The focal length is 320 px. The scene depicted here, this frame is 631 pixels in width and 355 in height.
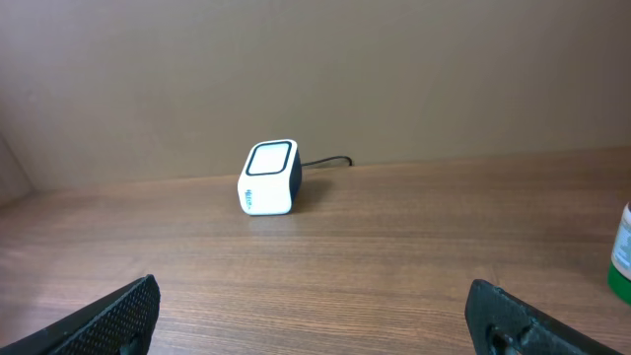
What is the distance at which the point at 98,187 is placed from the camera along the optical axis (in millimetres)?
800

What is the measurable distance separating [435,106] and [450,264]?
1.000 feet

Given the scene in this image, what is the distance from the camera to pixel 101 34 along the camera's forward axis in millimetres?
627

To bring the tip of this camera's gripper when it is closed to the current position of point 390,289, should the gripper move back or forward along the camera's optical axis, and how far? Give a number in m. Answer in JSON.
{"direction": "forward", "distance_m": 0.241}

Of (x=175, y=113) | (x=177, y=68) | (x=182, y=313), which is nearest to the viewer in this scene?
(x=182, y=313)

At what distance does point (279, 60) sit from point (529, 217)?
18.07 inches

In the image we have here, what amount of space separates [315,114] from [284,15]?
7.05 inches

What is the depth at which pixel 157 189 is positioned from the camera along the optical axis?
718 millimetres

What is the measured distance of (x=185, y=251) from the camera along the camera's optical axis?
0.471m

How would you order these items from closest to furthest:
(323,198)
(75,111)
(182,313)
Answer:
1. (182,313)
2. (323,198)
3. (75,111)

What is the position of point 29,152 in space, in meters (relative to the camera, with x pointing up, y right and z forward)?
(0.062, -0.738, 0.825)

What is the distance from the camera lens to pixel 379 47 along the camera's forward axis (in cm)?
53.1

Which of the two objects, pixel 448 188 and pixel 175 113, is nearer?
pixel 448 188

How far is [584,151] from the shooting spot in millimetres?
525

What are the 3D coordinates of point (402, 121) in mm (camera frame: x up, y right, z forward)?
(99, 164, 581)

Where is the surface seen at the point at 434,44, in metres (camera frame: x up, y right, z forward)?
(0.211, 0.196, 0.511)

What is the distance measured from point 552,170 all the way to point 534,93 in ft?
0.417

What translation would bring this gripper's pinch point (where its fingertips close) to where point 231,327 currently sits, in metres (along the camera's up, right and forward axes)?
(-0.122, -0.084, 0.234)

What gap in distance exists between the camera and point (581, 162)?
49.5 cm

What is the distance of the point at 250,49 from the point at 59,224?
0.522 metres

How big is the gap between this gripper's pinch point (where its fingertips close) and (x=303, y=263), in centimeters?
31.4

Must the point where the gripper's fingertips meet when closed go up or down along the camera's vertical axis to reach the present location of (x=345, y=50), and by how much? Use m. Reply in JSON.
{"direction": "up", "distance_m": 0.249}

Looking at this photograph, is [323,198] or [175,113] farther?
[175,113]

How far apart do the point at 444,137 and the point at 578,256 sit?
0.294 metres

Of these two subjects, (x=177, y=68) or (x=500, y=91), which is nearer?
(x=500, y=91)

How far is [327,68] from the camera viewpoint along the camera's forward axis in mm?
565

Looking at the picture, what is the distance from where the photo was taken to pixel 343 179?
0.587 metres
